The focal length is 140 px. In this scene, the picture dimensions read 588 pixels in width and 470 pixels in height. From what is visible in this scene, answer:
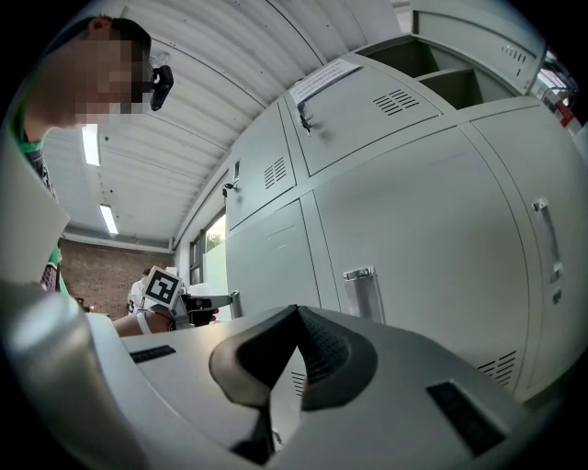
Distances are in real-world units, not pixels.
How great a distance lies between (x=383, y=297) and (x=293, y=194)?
8.87 inches

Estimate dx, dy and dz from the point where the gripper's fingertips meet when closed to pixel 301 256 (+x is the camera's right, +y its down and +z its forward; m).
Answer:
(0.013, -0.022, 0.122)

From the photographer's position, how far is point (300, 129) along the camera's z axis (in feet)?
0.922

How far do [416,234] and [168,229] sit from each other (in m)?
4.457

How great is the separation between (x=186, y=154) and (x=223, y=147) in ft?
1.708

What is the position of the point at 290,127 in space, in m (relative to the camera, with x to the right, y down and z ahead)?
(-0.019, -0.288, 0.305)

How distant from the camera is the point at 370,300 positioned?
156 millimetres

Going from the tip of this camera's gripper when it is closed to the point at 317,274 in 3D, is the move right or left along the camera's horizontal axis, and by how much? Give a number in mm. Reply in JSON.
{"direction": "right", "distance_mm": 36}

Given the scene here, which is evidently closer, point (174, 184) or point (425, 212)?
point (425, 212)

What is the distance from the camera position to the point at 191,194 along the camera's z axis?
206.8cm

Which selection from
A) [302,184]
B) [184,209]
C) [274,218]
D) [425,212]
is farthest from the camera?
[184,209]

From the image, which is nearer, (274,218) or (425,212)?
(425,212)

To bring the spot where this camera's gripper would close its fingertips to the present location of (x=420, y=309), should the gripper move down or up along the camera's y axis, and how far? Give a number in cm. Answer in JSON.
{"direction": "down", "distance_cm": 3.1}

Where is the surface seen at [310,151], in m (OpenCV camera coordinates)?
(0.026, -0.172, 0.251)

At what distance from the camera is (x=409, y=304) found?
0.128 metres

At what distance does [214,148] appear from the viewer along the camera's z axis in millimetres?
1440

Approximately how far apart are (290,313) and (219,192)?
2.210 m

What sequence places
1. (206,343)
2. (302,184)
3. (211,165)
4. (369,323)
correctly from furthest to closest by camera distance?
(211,165), (302,184), (369,323), (206,343)

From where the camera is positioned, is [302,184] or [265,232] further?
[265,232]

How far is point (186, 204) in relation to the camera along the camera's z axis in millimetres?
2259

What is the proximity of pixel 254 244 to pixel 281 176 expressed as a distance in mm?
166

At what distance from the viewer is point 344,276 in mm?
182

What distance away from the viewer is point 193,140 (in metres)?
1.241

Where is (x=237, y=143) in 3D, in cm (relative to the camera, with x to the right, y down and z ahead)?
(-26.1, -40.7, 50.5)

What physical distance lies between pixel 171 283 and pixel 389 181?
409 mm

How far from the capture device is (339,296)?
0.181m

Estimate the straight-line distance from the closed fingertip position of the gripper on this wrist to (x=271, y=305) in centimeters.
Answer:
17.4
